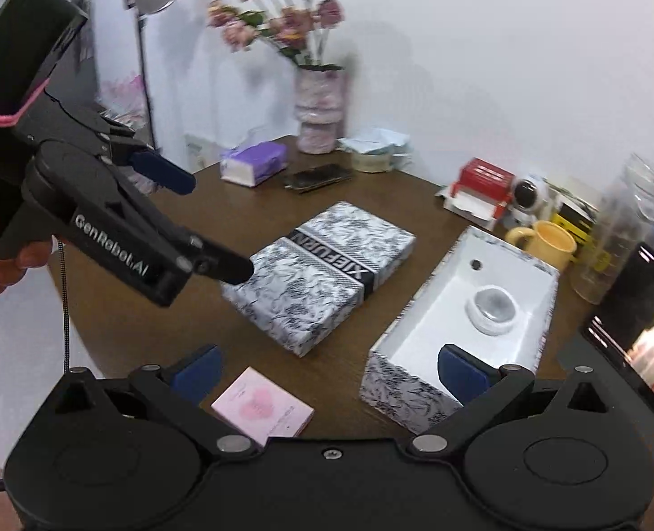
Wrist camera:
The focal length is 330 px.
Prompt: Let me know the depth of the spot at pixel <535, 407>. Roughly is fine. Use a full sentence.
Response: From the lens, the spot at pixel <535, 407> is about 0.07 m away.

Prompt: Is the spot at pixel <483, 21> more distant from the camera than 0.2 m? True or false?
Response: true

Prompt: So how far is the spot at pixel <535, 407> from the spot at pixel <442, 321>? Roughly is fine. Use a full sentence.
Response: A straight line from the spot at pixel <535, 407> to the spot at pixel <442, 321> would be 0.38 m long.

